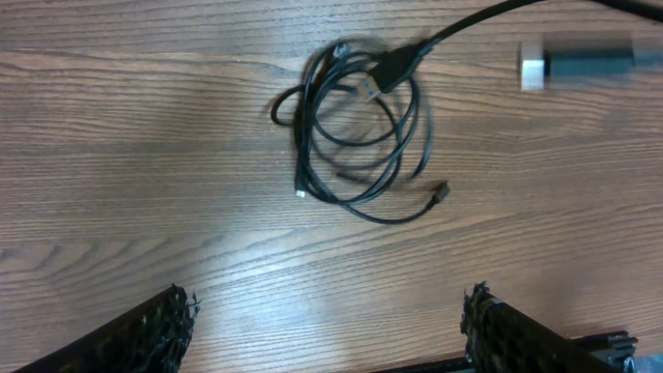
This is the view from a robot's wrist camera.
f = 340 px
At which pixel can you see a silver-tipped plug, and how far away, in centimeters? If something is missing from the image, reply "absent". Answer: (580,66), 35.1 cm
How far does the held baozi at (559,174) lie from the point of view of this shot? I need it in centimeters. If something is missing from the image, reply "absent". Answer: absent
